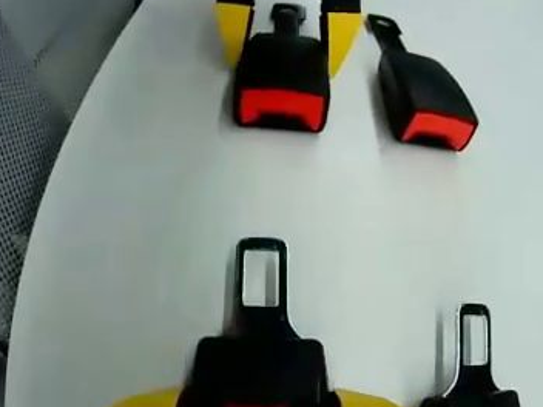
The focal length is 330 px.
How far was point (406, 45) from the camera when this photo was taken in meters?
0.25

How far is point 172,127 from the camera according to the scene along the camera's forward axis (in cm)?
18.6

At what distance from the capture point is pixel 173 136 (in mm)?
182

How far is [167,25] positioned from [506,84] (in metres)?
0.32

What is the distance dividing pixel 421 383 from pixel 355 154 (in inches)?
4.98

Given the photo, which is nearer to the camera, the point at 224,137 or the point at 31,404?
the point at 31,404

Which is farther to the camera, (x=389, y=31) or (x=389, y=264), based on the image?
(x=389, y=31)

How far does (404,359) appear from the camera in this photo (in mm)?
131

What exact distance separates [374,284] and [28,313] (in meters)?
0.18

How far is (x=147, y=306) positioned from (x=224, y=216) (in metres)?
0.06

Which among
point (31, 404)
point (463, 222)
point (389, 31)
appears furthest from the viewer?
point (389, 31)

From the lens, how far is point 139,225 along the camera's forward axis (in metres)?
0.15

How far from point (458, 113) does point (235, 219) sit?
0.469 feet

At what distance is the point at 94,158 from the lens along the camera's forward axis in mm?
173

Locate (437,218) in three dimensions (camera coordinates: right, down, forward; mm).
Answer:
(93, 6, 167)

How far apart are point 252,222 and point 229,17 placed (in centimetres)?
12.7

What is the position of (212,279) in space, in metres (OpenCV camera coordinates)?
(-0.027, 0.035, 0.144)

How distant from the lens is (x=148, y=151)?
0.18 meters

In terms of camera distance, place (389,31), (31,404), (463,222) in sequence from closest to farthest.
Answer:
1. (31,404)
2. (463,222)
3. (389,31)

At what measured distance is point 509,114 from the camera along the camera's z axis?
8.73 inches

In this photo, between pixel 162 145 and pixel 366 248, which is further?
pixel 162 145

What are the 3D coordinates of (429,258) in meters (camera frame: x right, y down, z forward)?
(0.083, 0.027, 0.156)

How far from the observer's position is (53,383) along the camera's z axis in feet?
0.37
